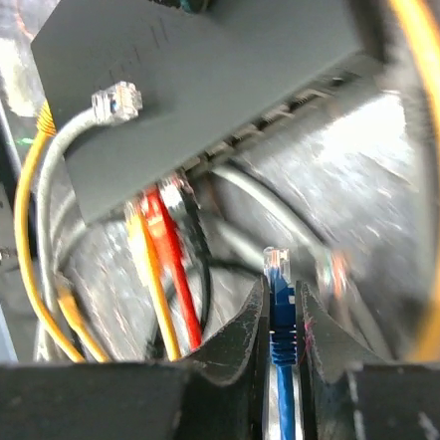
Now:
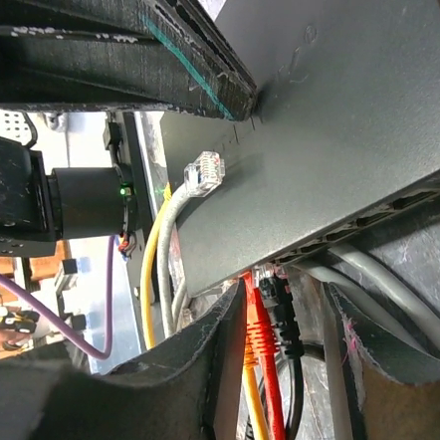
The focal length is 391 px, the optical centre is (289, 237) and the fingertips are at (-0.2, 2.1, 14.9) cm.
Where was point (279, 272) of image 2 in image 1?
[184, 184]
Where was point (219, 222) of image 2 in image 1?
[122, 143]
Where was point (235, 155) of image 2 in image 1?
[139, 77]
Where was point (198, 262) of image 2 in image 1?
[96, 187]
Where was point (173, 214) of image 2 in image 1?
[67, 141]
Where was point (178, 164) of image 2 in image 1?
[63, 90]
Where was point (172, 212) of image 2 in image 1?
[67, 139]
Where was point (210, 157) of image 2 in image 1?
[127, 88]
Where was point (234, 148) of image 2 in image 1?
[135, 68]
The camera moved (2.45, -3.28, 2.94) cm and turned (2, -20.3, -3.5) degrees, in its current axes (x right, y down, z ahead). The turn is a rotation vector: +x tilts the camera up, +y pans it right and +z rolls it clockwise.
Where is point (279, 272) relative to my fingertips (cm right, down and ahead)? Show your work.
Same point in image 1: (184, 184)
Lens distortion: small
Without the rotation = (184, 184) rotated by (-2, 20.3, 3.5) degrees = (328, 197)
Parallax in y = 197 - 272 = -75 px
Pixels from centre = 197 - 237 = -40 px
Depth = (focal length * move down - pixels from centre * move ahead) / parallax = (391 * (-3.28) - (-40) * 2.94) / (-75) = (-1282.48 - (-117.6)) / (-75) = -1164.88 / (-75) = 15.5 cm
Right of the camera = (x - centre x) * depth / focal length = (279 - 289) * 15.5 / 391 = -0.4 cm
Down from the camera = (y - centre y) * depth / focal length = (272 - 237) * 15.5 / 391 = 1.4 cm
Offset = (right, down, depth) - fingertips = (-0.4, 1.4, 15.5) - (-0.2, 2.1, 14.9) = (-0.2, -0.7, 0.6) cm
If I closed now, would that point be between the fingertips? maybe
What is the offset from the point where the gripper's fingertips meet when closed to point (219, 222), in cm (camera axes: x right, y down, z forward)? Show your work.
Same point in image 1: (122, 143)
Lens distortion: small
Without the rotation = (122, 143) rotated by (-2, 20.3, 3.5) degrees = (275, 159)
Parallax in y = 159 - 222 = -63 px
Pixels from centre = 159 - 237 = -78 px
Depth = (focal length * move down - pixels from centre * move ahead) / parallax = (391 * (-3.28) - (-78) * 2.94) / (-63) = (-1282.48 - (-229.32)) / (-63) = -1053.16 / (-63) = 16.7 cm
Right of the camera = (x - centre x) * depth / focal length = (219 - 289) * 16.7 / 391 = -3.0 cm
Down from the camera = (y - centre y) * depth / focal length = (222 - 237) * 16.7 / 391 = -0.6 cm
Offset = (right, down, depth) - fingertips = (-3.0, -0.6, 16.7) - (-0.2, 2.1, 14.9) = (-2.8, -2.7, 1.8) cm
If I closed now, would that point be between the fingertips? no
